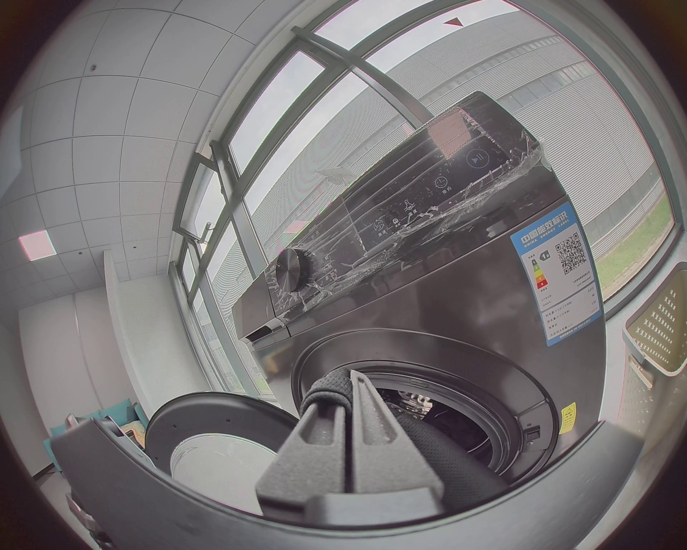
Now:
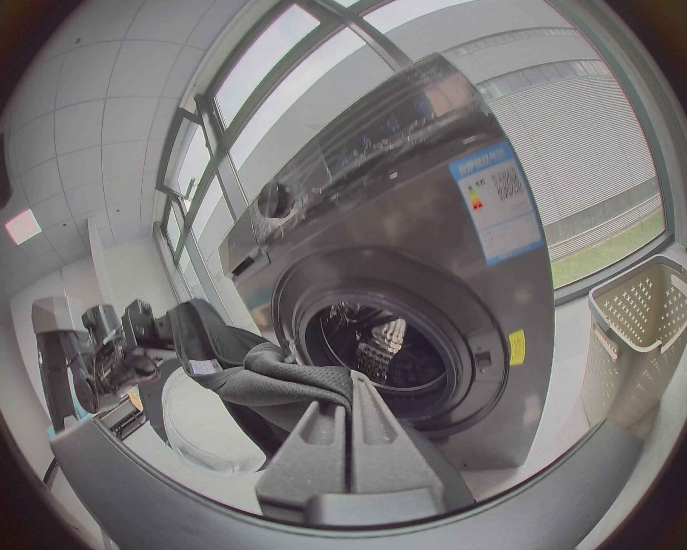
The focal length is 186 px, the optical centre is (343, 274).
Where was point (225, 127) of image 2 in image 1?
[240, 174]
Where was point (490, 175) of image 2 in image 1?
[555, 245]
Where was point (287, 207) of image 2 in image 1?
[310, 279]
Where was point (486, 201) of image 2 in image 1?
[550, 277]
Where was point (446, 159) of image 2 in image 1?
[507, 229]
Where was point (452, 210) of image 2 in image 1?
[513, 290]
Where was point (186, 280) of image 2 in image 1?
[198, 320]
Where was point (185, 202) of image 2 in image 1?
[200, 245]
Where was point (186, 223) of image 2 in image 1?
[201, 265]
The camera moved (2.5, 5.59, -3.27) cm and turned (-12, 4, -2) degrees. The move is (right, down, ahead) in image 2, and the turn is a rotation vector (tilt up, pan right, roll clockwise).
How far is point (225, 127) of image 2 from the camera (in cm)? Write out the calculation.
Match in image 1: (240, 174)
Lens distortion: too large to triangulate
Depth by eye: about 119.7 cm
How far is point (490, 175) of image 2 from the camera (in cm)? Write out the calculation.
Match in image 1: (555, 245)
Lens distortion: too large to triangulate
Depth by eye: about 13.4 cm
